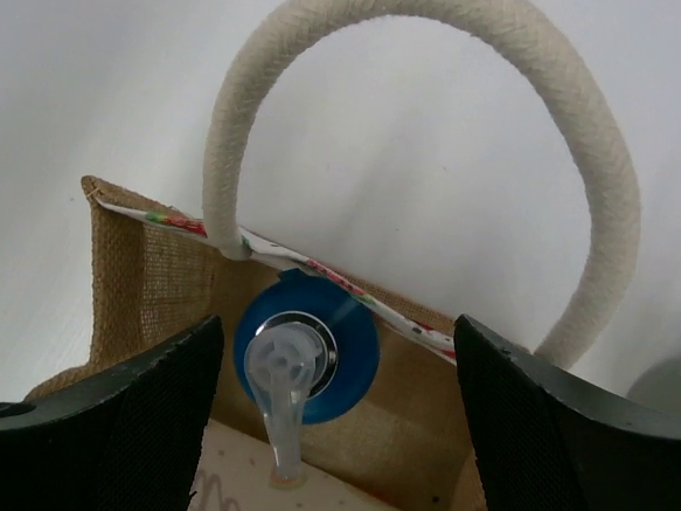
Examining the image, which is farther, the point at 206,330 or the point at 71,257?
the point at 71,257

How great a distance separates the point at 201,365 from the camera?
0.411 ft

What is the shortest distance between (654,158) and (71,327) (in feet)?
1.369

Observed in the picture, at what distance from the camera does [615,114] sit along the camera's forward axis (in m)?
0.314

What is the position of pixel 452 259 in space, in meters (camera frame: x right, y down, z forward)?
(0.076, 0.002, 0.308)

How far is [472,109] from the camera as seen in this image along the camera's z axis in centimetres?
32.1

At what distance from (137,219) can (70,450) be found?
12.1 centimetres

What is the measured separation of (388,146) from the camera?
12.65 inches

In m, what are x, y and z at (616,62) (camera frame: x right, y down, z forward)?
(0.195, -0.137, 0.319)

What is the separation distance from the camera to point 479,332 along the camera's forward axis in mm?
125

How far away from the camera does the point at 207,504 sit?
0.220m

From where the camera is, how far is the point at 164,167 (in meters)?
0.328

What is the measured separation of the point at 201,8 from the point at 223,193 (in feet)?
0.917

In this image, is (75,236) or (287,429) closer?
(287,429)

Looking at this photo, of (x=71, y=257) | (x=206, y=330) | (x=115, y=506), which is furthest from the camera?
(x=71, y=257)

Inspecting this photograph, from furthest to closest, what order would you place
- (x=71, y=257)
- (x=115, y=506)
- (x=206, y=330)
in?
(x=71, y=257) > (x=206, y=330) > (x=115, y=506)

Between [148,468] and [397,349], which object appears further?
[397,349]

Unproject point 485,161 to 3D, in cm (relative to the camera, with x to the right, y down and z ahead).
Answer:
(10.0, -6.5, 31.5)

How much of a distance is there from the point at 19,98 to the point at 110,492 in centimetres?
36.7

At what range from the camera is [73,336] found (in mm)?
314

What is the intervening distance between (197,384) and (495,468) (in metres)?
0.078

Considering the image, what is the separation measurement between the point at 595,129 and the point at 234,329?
0.863 feet

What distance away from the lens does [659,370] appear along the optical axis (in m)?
0.284
